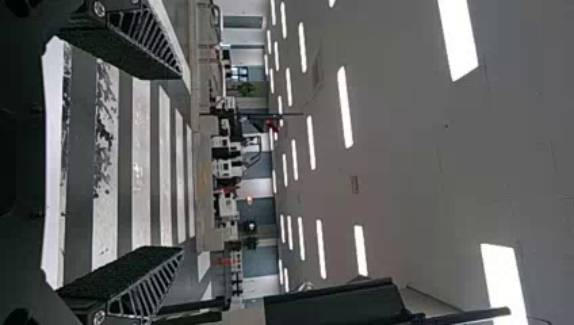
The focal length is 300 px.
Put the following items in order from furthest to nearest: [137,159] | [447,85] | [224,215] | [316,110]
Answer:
1. [224,215]
2. [316,110]
3. [137,159]
4. [447,85]

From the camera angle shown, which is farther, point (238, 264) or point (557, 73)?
point (238, 264)

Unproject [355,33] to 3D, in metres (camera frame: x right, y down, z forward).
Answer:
(0.885, -1.780, 4.069)

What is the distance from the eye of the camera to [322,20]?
18.513 ft

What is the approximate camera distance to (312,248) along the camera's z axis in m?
7.359

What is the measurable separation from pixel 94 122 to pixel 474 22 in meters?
2.817

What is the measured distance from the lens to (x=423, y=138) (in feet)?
8.680

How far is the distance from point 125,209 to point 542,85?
3.192 metres

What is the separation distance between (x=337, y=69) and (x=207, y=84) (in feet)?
14.668

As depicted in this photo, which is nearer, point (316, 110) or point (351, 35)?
point (351, 35)

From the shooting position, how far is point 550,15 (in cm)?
149.7

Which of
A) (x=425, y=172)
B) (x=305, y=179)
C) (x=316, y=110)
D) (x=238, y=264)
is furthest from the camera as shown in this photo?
(x=238, y=264)

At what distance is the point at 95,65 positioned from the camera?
7.408 feet

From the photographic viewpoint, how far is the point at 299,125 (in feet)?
26.722

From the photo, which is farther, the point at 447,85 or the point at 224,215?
the point at 224,215

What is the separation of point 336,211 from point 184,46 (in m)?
4.536

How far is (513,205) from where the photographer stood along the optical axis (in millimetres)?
1767

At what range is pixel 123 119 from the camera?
9.073 feet

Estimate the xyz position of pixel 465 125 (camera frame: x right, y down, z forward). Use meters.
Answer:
(1.265, -0.263, 2.133)

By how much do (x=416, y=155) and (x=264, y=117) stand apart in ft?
14.728

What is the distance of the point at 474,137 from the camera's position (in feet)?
6.701

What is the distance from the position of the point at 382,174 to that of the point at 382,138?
0.418 m

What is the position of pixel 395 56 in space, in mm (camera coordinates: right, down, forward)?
(1081, -1089, 3035)
